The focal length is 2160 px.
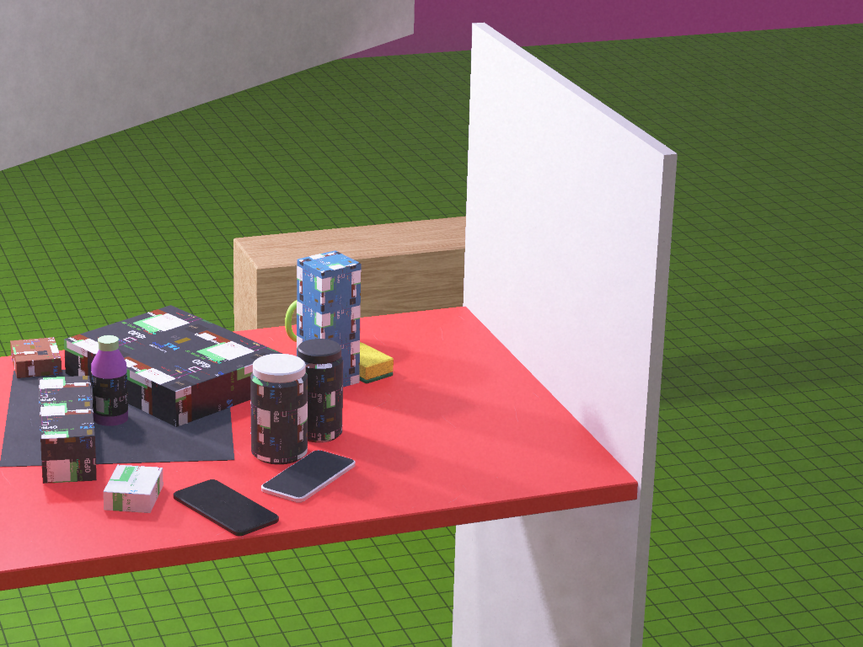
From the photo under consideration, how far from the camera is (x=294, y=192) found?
657.9 cm

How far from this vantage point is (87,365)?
3321 millimetres

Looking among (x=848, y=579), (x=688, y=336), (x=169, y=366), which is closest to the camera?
(x=169, y=366)

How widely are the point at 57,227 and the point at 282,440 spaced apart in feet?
10.871

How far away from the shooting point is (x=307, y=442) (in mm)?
3114

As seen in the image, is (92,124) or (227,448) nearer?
(227,448)

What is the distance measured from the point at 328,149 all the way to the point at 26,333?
68.62 inches

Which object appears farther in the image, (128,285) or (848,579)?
(128,285)

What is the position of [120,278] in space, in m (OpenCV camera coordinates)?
(-0.844, -0.123, 5.873)

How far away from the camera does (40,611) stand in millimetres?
4205

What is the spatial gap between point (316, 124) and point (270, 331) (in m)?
3.751

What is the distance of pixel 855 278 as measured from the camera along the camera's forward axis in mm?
6015

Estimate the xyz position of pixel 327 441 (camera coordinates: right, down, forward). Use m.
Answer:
(-0.152, 0.172, 3.163)

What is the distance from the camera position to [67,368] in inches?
132.42

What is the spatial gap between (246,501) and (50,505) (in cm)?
26.8

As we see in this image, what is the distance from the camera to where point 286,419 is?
306.1 centimetres

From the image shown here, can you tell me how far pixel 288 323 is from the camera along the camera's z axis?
11.262ft
